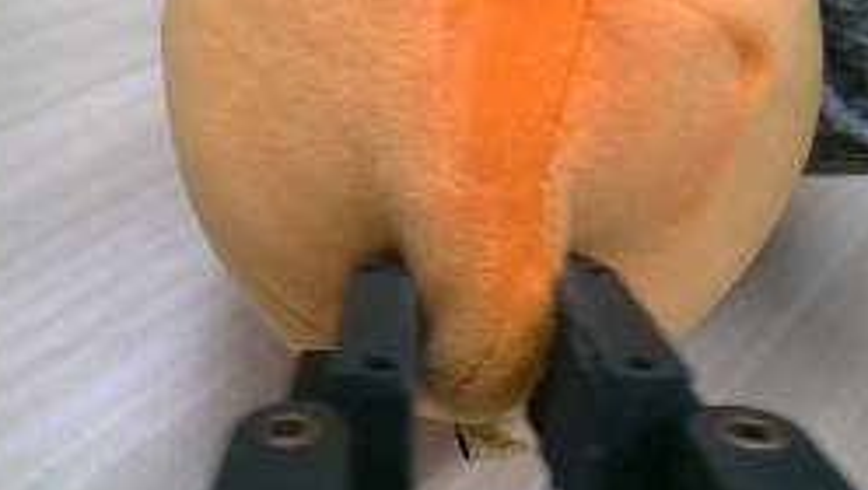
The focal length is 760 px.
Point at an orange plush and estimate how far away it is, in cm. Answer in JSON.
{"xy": [491, 40], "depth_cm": 8.0}
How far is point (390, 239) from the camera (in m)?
0.089
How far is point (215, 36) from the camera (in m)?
0.090
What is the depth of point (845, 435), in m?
0.197
